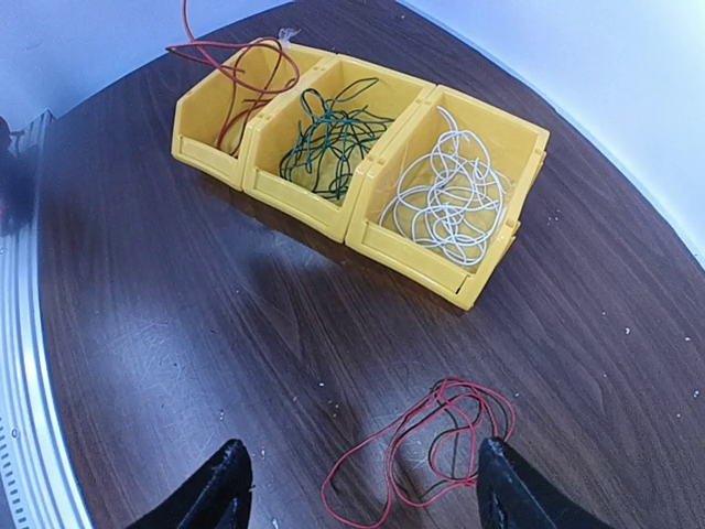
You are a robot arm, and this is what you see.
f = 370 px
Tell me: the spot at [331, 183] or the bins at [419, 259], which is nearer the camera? bins at [419, 259]
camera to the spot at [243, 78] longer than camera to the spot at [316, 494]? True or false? true
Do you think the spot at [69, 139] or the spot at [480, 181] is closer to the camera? spot at [480, 181]
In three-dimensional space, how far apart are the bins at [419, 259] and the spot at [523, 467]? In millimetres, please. 229
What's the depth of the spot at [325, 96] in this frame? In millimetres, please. 368
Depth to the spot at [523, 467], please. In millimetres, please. 71
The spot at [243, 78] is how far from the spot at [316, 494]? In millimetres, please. 441
